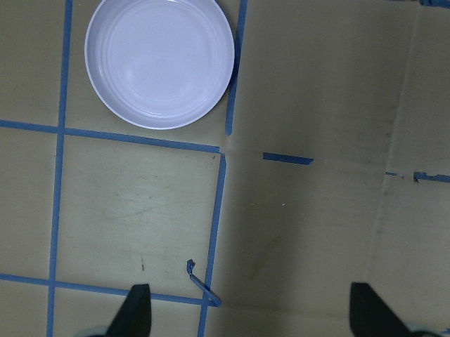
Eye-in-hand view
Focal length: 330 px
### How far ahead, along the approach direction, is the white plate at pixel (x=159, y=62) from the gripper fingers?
312 mm.

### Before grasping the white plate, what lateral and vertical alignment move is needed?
106 mm left and 176 mm up.

